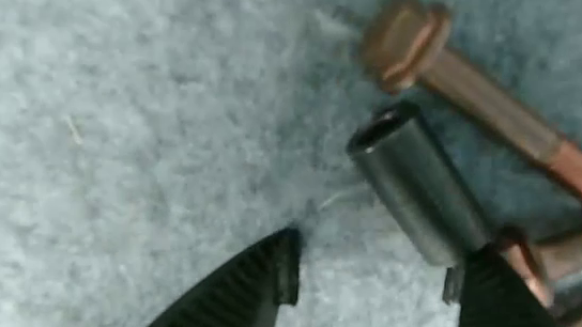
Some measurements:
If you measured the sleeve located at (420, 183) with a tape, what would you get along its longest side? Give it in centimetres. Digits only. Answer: 4.0
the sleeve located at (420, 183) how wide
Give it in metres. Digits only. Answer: 0.018
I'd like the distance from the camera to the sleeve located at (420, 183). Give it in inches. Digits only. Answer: 4.3
